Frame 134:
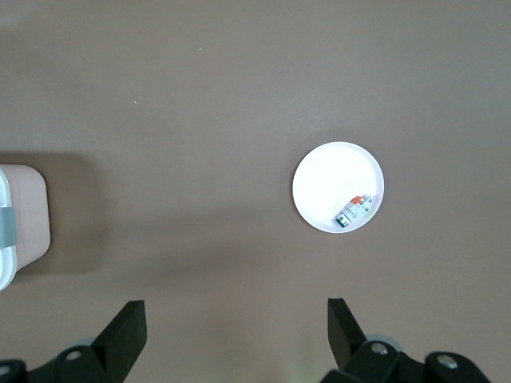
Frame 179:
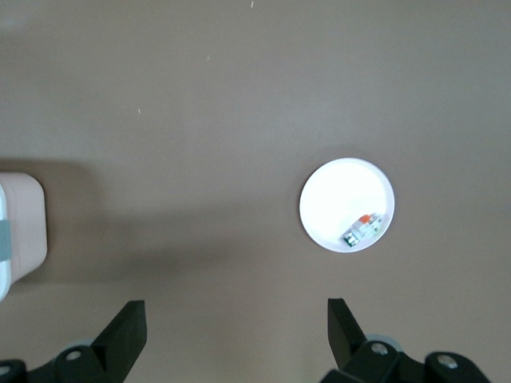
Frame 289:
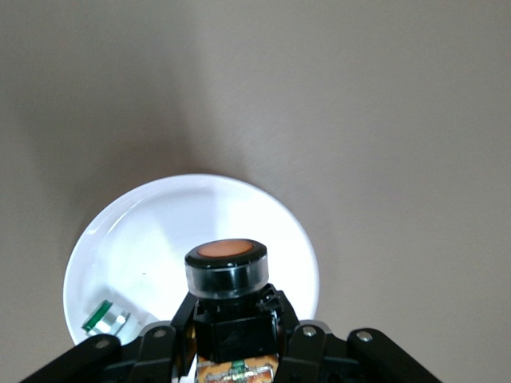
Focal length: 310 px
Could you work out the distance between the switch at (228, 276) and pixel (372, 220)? 191 mm
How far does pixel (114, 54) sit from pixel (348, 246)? 228 mm
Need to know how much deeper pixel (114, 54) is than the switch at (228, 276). 105 mm
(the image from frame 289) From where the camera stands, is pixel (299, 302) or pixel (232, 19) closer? Pixel (232, 19)
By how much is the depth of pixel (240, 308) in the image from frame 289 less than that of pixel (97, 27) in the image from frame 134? 499 mm
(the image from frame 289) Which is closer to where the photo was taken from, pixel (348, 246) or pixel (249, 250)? Pixel (249, 250)
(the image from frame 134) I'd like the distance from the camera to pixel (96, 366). 97 mm
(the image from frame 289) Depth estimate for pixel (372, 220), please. 260 mm
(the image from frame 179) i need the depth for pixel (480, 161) 606 mm
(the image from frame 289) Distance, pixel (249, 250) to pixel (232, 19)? 176 mm
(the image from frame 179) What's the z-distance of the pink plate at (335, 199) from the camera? 608 mm
